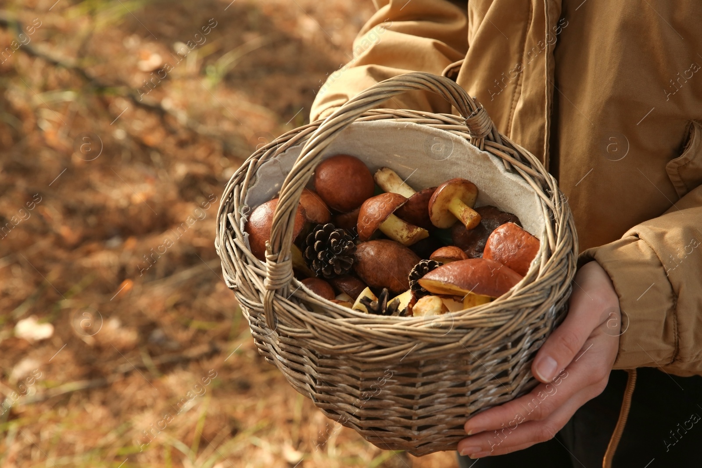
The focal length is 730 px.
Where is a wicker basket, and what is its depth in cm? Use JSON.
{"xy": [398, 351], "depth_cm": 49.4}
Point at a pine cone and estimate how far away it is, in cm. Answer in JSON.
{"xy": [329, 251], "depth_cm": 60.9}
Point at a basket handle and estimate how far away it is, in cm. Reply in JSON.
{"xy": [326, 137], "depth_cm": 50.5}
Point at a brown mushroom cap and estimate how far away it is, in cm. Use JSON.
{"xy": [471, 278], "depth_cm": 52.8}
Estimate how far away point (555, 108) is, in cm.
60.9
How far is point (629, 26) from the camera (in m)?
0.547
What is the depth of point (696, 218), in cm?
54.7
